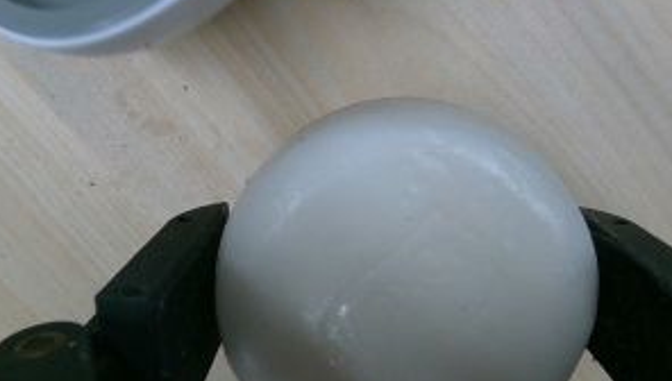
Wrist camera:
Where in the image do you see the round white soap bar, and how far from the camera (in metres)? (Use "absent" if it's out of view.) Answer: (407, 280), 0.075 metres
